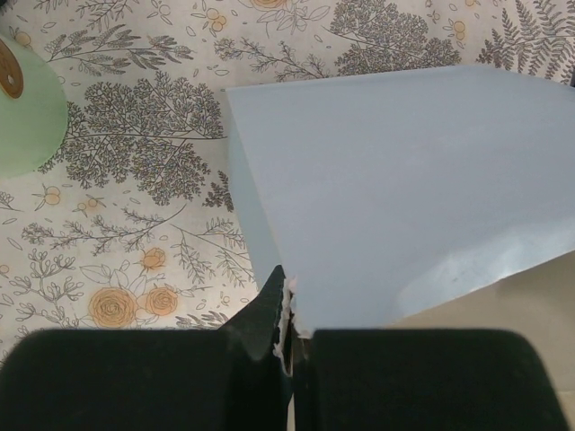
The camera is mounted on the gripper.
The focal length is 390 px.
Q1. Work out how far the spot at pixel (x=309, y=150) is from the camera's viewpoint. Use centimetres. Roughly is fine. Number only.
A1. 19

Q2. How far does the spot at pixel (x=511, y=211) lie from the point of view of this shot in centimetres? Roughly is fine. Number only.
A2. 14

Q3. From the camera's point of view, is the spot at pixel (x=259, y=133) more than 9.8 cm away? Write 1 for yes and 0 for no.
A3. 1

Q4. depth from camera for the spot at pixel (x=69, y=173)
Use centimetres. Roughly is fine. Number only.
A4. 31

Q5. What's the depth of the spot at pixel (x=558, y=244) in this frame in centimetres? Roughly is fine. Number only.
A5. 12

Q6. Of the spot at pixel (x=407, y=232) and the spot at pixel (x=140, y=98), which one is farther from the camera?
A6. spot at pixel (x=140, y=98)

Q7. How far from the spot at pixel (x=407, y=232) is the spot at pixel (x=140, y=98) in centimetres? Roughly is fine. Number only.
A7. 26

